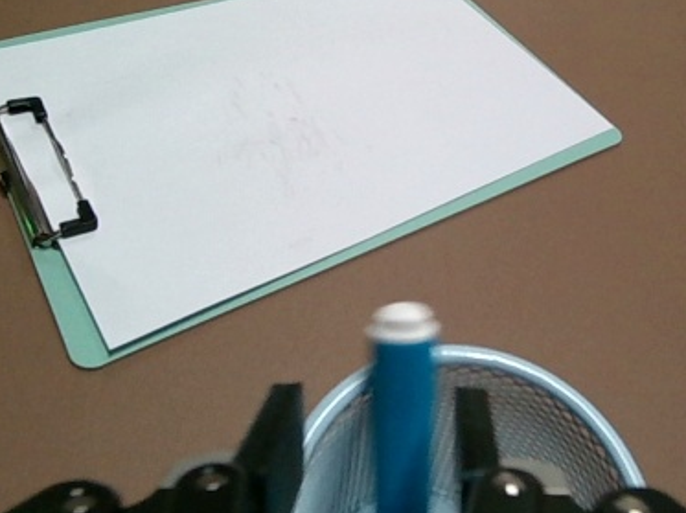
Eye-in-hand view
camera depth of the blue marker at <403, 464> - 14.4 centimeters
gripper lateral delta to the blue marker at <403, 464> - right by 0.5 centimeters
